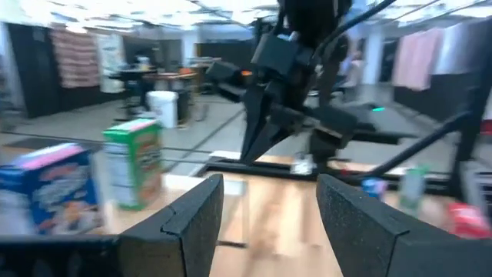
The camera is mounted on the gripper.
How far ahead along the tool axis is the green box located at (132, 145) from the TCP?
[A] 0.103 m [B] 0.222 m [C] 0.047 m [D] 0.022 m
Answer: [B] 0.222 m
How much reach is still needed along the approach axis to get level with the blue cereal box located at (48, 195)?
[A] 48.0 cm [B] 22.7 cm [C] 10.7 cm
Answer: [C] 10.7 cm
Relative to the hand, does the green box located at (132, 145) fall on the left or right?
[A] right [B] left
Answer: [B] left
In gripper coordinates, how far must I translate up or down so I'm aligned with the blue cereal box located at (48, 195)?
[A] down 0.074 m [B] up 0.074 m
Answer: [A] down 0.074 m
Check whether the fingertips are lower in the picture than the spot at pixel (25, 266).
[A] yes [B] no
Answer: [B] no
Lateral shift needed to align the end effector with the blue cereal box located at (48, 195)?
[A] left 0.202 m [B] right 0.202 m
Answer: [A] left 0.202 m
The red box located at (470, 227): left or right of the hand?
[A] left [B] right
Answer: [B] right
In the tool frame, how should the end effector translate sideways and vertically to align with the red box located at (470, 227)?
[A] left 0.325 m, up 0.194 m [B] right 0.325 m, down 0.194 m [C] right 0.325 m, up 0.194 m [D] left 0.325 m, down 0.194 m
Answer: [B] right 0.325 m, down 0.194 m
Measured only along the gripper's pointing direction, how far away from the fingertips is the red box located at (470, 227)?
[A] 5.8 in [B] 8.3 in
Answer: [B] 8.3 in
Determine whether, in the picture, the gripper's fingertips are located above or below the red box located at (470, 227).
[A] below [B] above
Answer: [B] above
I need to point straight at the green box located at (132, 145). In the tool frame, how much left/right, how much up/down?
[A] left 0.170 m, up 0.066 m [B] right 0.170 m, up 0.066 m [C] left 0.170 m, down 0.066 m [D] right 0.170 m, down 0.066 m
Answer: [C] left 0.170 m, down 0.066 m
